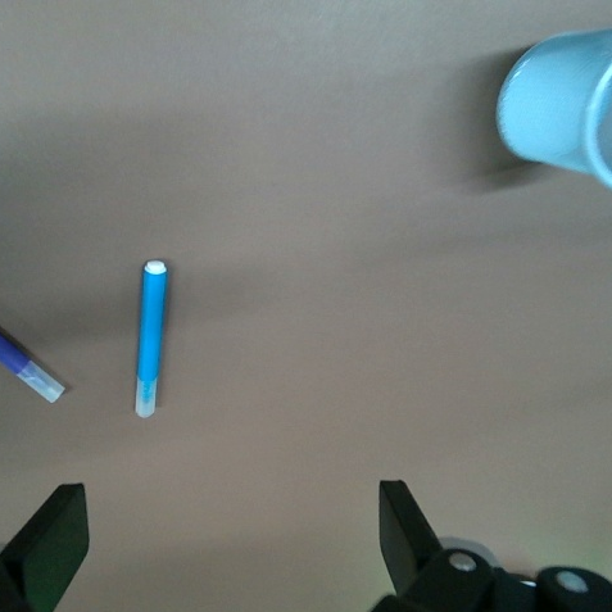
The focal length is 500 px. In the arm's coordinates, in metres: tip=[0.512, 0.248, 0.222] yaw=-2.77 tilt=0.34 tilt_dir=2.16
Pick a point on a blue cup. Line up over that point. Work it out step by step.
Blue cup: at (589, 110)
Going straight down, the gripper lands at: (223, 258)
Error right in the image: about 0.189 m
Error up in the image: about 0.105 m
Image right, in the arm's axes = (cos(yaw), sin(yaw)) = (cos(-2.77), sin(-2.77)) = (-0.932, -0.363)
Image up, in the arm's axes = (-sin(yaw), cos(yaw)) = (0.363, -0.932)
Move = error right * image right + error up * image up = 0.189 * (-0.932, -0.363) + 0.105 * (0.363, -0.932) = (-0.138, -0.166) m
New position = tip + move = (0.512, 0.248) + (-0.138, -0.166) = (0.374, 0.082) m
Length of the move = sqrt((-0.138)^2 + (-0.166)^2) = 0.216 m
Lined up before moving (within 0.02 m)? 0.216 >= 0.02, so no
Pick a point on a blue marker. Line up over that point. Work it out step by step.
Blue marker: at (152, 336)
Going straight down, the gripper lands at: (223, 258)
Error right in the image: about -0.057 m
Error up in the image: about -0.054 m
Image right, in the arm's axes = (cos(yaw), sin(yaw)) = (cos(-2.77), sin(-2.77)) = (-0.932, -0.363)
Image up, in the arm's axes = (-sin(yaw), cos(yaw)) = (0.363, -0.932)
Move = error right * image right + error up * image up = -0.057 * (-0.932, -0.363) + (-0.054) * (0.363, -0.932) = (0.034, 0.071) m
New position = tip + move = (0.512, 0.248) + (0.034, 0.071) = (0.546, 0.319) m
Length of the move = sqrt(0.034^2 + 0.071^2) = 0.079 m
Lined up before moving (within 0.02 m)? 0.079 >= 0.02, so no
